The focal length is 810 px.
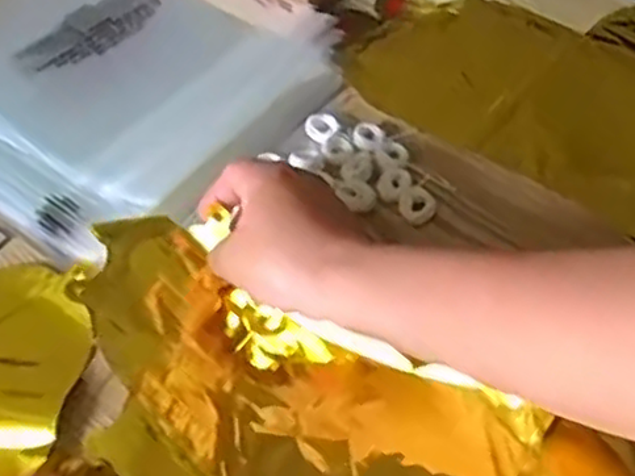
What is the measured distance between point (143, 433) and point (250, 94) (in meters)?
0.24

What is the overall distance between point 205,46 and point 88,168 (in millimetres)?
132

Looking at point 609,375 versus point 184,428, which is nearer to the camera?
point 609,375

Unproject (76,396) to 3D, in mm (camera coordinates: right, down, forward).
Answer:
(-127, 84, 451)

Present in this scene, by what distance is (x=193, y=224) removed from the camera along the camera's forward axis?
0.47 m

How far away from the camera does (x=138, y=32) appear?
0.60m

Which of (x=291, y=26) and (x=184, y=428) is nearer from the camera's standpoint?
(x=184, y=428)

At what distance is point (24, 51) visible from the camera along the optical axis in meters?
0.60

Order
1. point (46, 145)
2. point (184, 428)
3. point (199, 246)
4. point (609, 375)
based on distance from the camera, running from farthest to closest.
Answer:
1. point (46, 145)
2. point (199, 246)
3. point (184, 428)
4. point (609, 375)

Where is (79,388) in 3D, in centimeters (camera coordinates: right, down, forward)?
(-12.6, 8.0, 45.3)

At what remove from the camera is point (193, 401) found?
0.42 m

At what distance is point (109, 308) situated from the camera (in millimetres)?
436

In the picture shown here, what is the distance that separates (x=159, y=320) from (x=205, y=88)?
0.19m

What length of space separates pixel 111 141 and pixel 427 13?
0.25m

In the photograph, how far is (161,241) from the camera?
0.47 m

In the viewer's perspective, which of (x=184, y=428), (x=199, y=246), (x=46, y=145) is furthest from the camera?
(x=46, y=145)

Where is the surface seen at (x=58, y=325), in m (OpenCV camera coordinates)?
(-0.143, 0.049, 0.473)

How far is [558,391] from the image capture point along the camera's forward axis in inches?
12.64

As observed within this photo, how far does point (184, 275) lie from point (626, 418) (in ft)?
0.83

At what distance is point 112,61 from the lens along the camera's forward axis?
0.59 m

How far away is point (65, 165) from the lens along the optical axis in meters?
0.53

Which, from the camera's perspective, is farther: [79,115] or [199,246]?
[79,115]

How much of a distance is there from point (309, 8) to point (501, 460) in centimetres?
36.0
